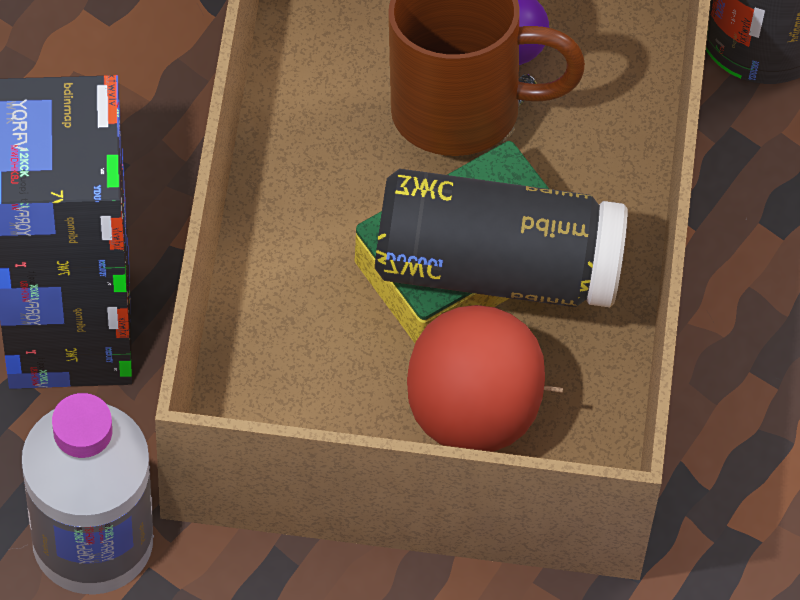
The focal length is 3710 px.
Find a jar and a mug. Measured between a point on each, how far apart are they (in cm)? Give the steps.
Jar: pixel (500, 239), depth ≈ 197.7 cm
Mug: pixel (466, 71), depth ≈ 201.7 cm
Offset across the image ≈ 9.4 cm
Depth offset = 201.7 - 197.7 = 4.0 cm
Straight-line distance = sqrt(offset across the image^2 + depth offset^2) = sqrt(9.4^2 + 4.0^2) = 10.2 cm
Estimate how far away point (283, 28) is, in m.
2.147
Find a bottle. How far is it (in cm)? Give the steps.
Location: (88, 495)
Edge pixels: (26, 498), (150, 488)
Size in the image = sqrt((150 - 26)^2 + (498 - 488)^2) = 124 px
Actual size ≈ 6.4 cm
Distance from the camera = focal length * actual size / size in the image = 3710 * 6.4 / 124 = 191.5 cm
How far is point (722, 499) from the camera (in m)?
2.018
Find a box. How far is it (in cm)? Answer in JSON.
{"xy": [63, 233], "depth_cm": 188.5}
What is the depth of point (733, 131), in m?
2.129
